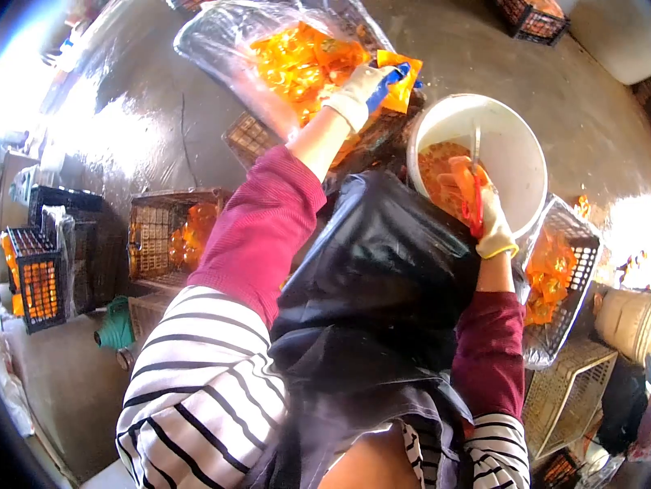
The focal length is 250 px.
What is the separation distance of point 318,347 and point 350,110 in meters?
0.28

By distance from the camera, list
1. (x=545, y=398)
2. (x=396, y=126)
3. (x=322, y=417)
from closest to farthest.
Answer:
1. (x=322, y=417)
2. (x=396, y=126)
3. (x=545, y=398)

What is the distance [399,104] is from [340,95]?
115 mm

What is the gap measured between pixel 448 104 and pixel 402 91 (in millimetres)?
141

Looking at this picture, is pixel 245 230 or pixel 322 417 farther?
pixel 245 230

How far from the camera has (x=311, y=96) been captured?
0.50 metres

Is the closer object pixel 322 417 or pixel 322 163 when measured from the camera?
pixel 322 417

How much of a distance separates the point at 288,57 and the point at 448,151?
1.675 feet

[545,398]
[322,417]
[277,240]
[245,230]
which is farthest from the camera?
[545,398]

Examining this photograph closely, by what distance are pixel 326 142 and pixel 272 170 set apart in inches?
3.22

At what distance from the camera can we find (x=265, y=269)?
22.0 cm

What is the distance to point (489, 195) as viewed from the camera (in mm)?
315

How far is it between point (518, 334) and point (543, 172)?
0.36 meters

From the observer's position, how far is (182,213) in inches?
35.48

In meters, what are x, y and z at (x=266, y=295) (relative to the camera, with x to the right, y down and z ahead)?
(-0.052, 0.044, 0.212)

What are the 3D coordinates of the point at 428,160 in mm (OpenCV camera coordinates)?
(294, -242, 652)

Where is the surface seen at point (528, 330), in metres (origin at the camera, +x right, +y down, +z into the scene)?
(0.688, 0.308, 0.617)

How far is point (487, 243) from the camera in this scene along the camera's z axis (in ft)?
0.99

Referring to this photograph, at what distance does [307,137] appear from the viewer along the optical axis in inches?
11.45

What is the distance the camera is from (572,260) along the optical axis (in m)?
0.51

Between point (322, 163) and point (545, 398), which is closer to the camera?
point (322, 163)

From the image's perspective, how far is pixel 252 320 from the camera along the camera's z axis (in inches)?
7.22

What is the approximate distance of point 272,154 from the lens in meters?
0.27
